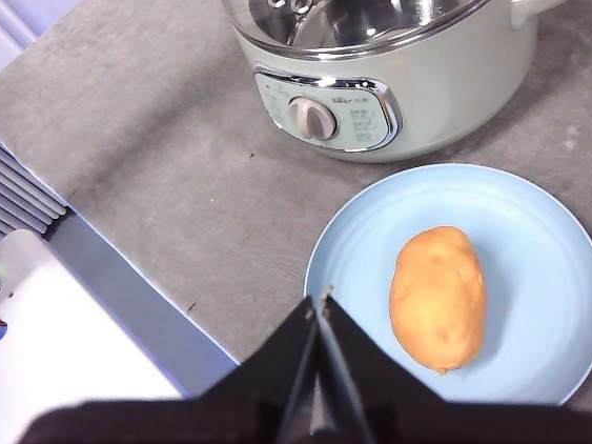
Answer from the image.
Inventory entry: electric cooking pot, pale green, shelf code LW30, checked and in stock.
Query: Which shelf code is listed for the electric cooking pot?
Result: The listed shelf code is LW30.
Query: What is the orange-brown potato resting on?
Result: The potato is resting on a light blue plate.
Query: The desk @ 152,165 and the point at 268,34: which of them is farther from the lens? Use a full sentence.
Result: Between the desk @ 152,165 and the point at 268,34, the one lying at greater depth is the desk @ 152,165.
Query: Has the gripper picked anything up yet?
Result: No, the gripper isn't holding anything.
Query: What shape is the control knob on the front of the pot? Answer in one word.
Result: Round
